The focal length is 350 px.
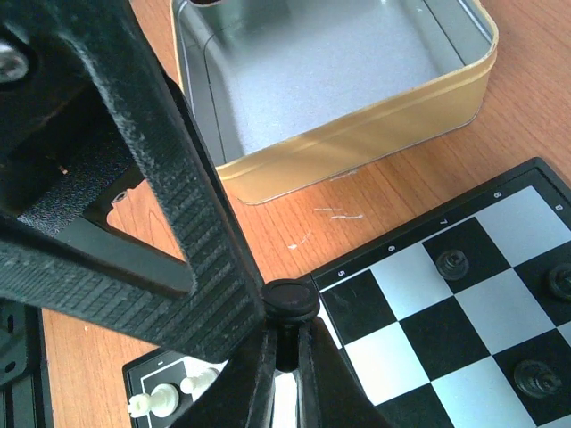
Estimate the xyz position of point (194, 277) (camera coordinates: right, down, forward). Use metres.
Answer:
(-0.017, 0.012, 0.066)

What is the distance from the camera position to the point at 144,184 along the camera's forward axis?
0.298 meters

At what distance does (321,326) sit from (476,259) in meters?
0.134

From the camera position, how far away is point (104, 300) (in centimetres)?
6.2

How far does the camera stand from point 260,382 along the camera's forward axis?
0.062 meters

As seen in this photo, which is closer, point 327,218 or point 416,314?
point 416,314

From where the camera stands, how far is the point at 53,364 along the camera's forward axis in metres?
0.266

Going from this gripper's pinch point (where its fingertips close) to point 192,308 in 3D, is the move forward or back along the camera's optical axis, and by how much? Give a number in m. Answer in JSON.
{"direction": "back", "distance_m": 0.030}

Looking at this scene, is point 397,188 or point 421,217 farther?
point 397,188

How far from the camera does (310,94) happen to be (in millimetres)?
270

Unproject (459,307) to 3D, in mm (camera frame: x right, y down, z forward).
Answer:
(89, 48, 176)

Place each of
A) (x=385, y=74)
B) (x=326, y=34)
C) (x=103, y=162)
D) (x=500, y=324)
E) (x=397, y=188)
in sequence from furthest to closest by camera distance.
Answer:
1. (x=326, y=34)
2. (x=385, y=74)
3. (x=397, y=188)
4. (x=500, y=324)
5. (x=103, y=162)

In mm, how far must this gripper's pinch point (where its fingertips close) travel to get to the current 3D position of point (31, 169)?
86

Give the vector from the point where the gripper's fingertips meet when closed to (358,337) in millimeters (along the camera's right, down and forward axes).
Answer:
(38, 35, 92)

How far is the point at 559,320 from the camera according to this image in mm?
161

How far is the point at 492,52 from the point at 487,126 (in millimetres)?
58

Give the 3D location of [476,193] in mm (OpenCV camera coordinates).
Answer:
(106, -11, 192)

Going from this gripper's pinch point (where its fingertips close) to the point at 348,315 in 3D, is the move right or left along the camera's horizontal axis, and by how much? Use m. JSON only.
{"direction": "right", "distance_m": 0.034}

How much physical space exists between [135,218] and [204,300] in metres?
0.248

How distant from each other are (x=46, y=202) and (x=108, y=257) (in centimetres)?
2.6

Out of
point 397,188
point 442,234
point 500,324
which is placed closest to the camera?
point 500,324

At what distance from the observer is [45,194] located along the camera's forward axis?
0.108 m

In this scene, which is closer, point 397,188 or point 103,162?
point 103,162

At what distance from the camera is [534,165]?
0.187 metres

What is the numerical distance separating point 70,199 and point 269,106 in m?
0.196

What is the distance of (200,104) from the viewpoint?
27.0 centimetres
